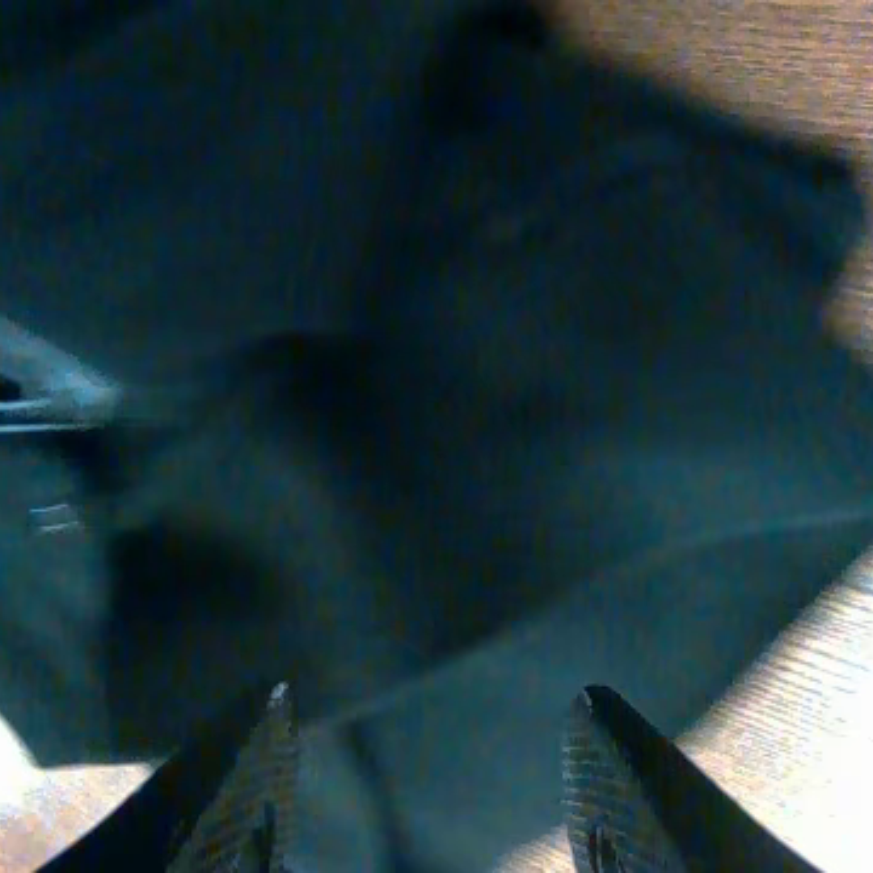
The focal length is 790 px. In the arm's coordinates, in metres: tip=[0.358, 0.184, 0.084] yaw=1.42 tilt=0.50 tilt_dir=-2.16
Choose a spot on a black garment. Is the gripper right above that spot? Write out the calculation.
Black garment: at (500, 459)
Going straight down, the gripper lands at: (609, 510)
Error right in the picture ≈ -0.025 m
Error up in the picture ≈ 0.009 m
Picture right, in the arm's axes = (cos(yaw), sin(yaw)) = (cos(1.42), sin(1.42)) = (0.150, 0.989)
Picture up, in the arm's axes = (-sin(yaw), cos(yaw)) = (-0.989, 0.150)
Move = error right × picture right + error up × picture up = -0.025 × (0.150, 0.989) + 0.009 × (-0.989, 0.150) = (-0.013, -0.023) m
Target = tip + move = (0.358, 0.184) + (-0.013, -0.023) = (0.345, 0.161) m
Length of the move = √((-0.013)² + (-0.023)²) = 0.026 m
Lined up (within 0.02 m)? 0.026 ≥ 0.02, so no
